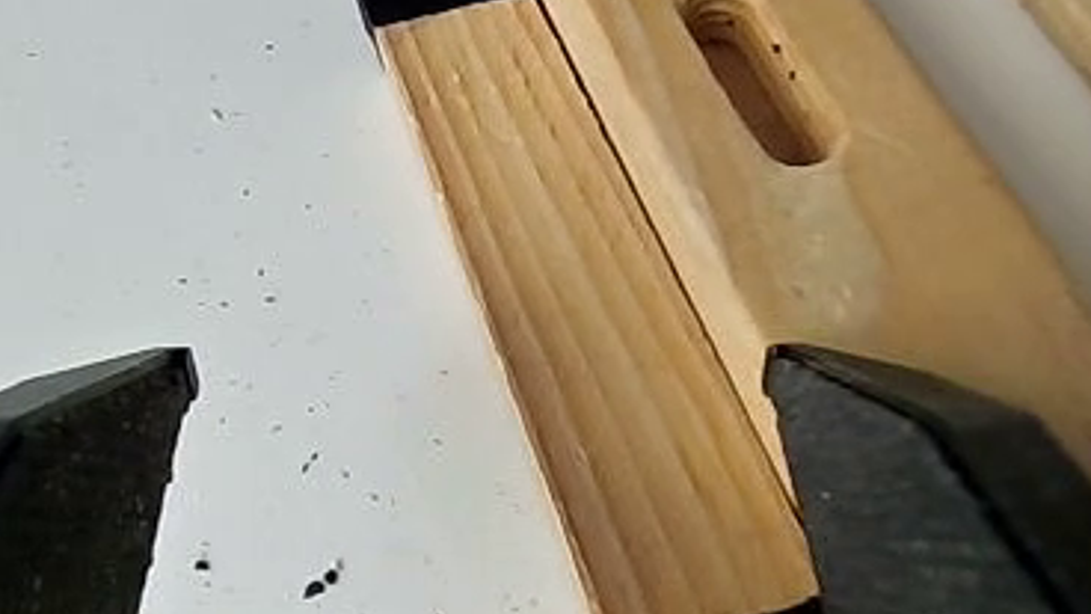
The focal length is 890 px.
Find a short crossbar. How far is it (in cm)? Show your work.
Pixel: (567, 253)
Edges: (510, 384), (697, 317)
Span in pixels = √((697 − 510)² + (384 − 317)²) = 199 px
Actual span ≈ 2.6 cm
Depth = focal length × actual span / span in pixels = 890 × 2.6 / 199 = 11.6 cm
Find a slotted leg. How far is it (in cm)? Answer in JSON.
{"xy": [778, 134], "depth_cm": 12.0}
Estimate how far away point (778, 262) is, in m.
0.11
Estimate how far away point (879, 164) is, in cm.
11.0
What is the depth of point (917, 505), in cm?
6.9
